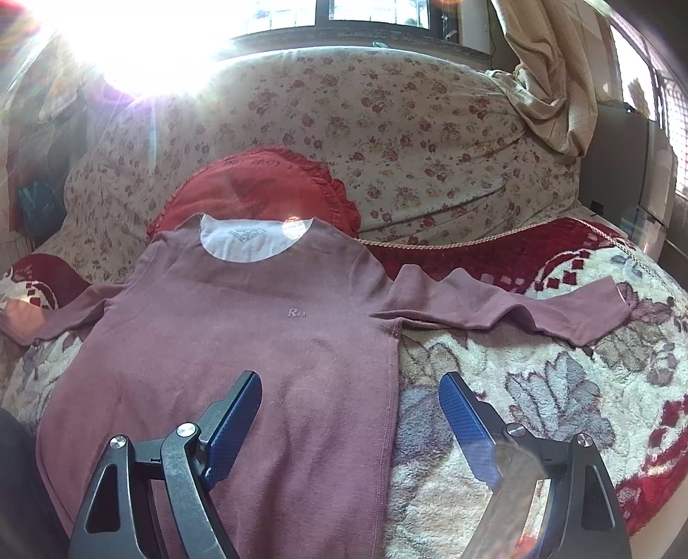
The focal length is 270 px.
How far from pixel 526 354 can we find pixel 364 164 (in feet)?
1.544

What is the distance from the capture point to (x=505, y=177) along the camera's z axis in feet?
1.600

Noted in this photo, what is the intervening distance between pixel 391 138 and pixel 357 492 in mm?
617

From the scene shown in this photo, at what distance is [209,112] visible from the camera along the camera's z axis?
1.462 ft

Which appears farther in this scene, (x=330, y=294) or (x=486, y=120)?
(x=486, y=120)

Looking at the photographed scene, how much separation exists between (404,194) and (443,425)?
0.445 meters

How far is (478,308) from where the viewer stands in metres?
0.289

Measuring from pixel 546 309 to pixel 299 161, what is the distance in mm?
475

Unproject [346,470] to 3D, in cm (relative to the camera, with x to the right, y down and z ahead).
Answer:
(0.1, 10.9, 15.0)

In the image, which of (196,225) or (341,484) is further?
(196,225)

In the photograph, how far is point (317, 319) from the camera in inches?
11.15

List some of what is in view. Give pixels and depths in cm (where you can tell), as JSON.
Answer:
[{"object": "beige curtain", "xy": [546, 86]}, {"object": "floral fleece blanket", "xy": [537, 408], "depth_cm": 18.1}, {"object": "small mauve long-sleeved shirt", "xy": [267, 344], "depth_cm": 24.7}, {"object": "red frilled cushion", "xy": [257, 181], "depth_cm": 39.0}]

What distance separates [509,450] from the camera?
0.060 m

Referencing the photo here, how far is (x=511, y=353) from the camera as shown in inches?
9.50

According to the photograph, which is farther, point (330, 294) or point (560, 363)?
point (330, 294)

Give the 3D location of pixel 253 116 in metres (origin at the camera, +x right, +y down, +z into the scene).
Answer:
(-0.207, -0.419, 0.461)

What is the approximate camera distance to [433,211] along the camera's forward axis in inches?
19.13

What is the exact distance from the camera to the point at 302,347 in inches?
9.58
